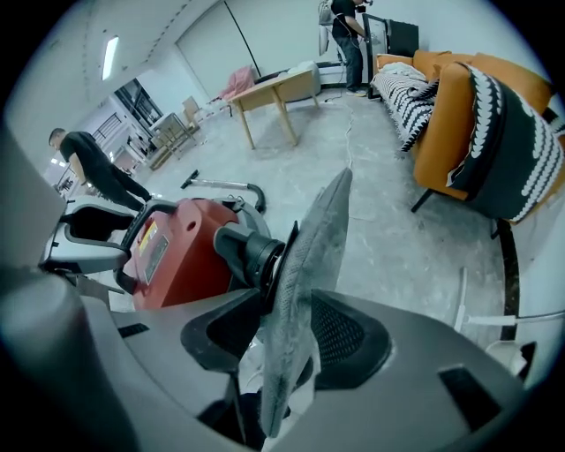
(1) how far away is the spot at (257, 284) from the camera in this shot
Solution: 13.2 centimeters.
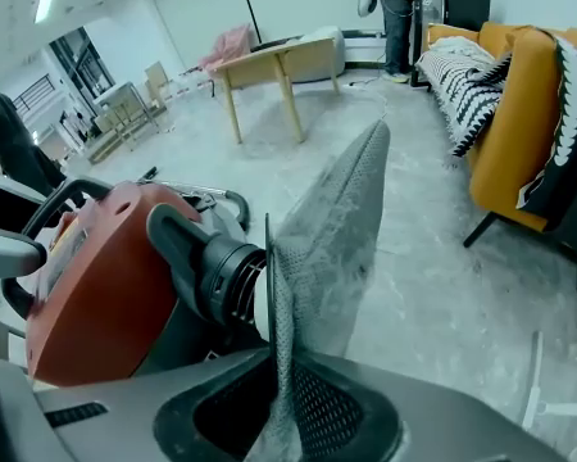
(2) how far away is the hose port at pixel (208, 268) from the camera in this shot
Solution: 11.3 centimeters.
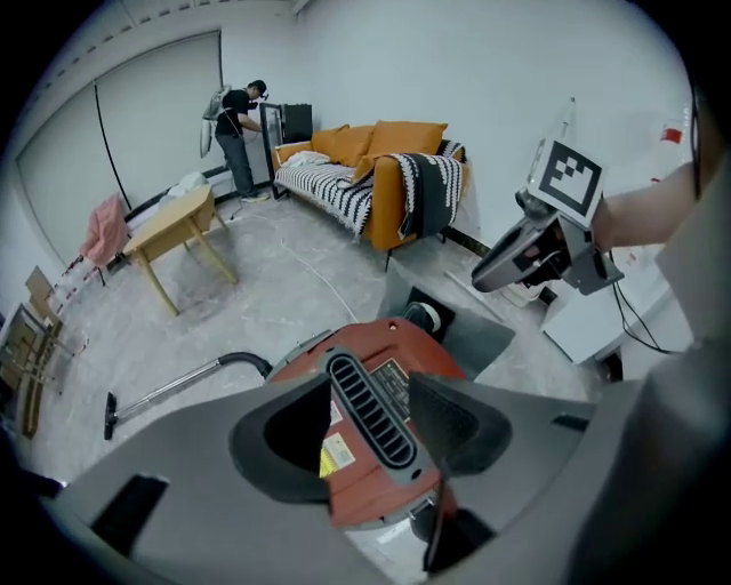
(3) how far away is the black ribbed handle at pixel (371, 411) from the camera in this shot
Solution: 11.7 centimeters.
